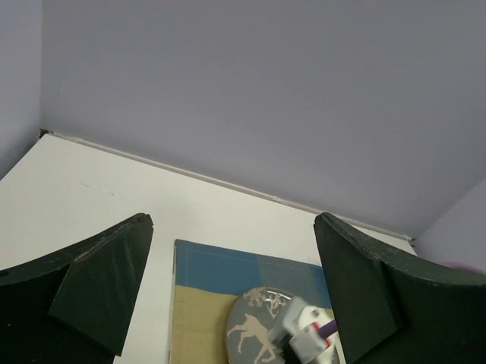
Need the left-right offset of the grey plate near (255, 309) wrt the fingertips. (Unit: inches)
1.0 in to the right.
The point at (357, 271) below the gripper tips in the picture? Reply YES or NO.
YES.
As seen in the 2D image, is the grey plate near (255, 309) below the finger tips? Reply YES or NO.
YES.
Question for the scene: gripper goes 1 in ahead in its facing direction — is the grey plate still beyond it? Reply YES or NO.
YES.
